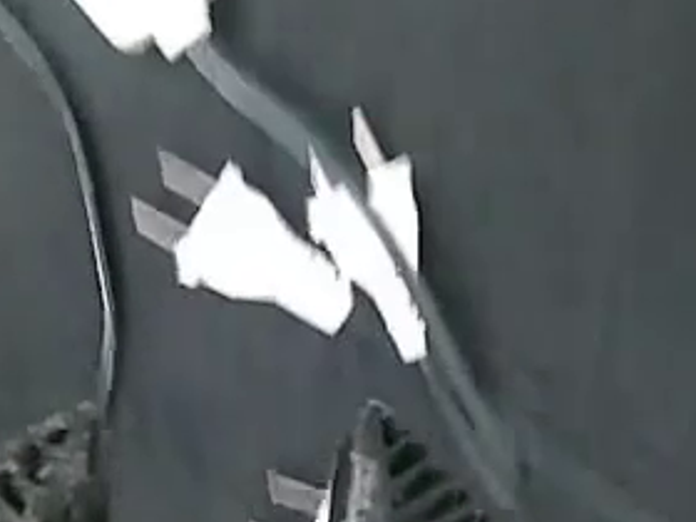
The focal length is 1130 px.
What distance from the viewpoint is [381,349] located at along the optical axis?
26.2 cm

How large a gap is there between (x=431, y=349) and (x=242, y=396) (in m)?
0.045

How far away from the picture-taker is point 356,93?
0.256 meters

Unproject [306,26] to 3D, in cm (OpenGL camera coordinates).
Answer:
(-0.9, 5.3, -25.4)

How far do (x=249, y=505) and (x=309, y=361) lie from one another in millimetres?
38

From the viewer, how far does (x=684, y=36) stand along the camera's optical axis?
255 millimetres

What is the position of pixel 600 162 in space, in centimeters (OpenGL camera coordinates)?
(5.4, 2.1, -25.8)

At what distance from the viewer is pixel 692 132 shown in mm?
257

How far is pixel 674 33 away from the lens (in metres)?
0.255

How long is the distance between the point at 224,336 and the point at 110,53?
71 millimetres

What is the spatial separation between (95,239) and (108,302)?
0.049ft

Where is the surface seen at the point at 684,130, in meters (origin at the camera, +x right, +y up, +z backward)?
(0.071, 0.028, -0.257)

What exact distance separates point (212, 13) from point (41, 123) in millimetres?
47

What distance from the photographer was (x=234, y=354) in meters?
0.262

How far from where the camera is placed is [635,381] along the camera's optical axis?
10.37 inches

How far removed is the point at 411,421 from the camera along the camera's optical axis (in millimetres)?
264

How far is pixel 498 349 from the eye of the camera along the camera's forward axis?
0.262 meters

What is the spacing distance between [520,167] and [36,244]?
112 millimetres
